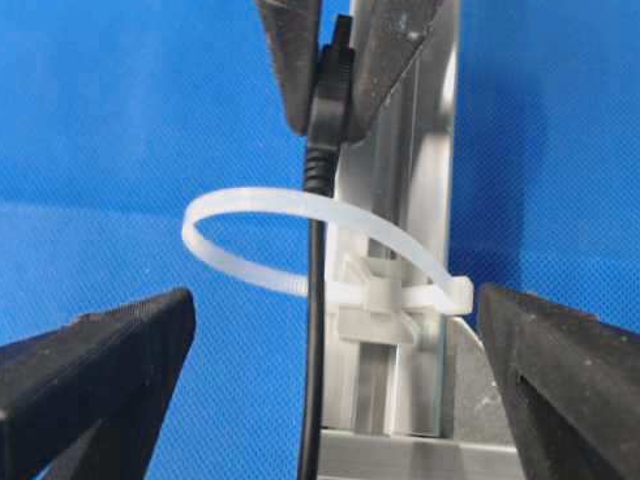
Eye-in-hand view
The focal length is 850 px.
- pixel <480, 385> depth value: 19.3 centimeters.
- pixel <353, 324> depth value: 19.2 centimeters.
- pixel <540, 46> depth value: 25.9 centimeters.
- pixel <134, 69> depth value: 26.2 centimeters.
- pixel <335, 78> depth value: 17.8 centimeters.
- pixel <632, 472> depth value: 8.8 centimeters.
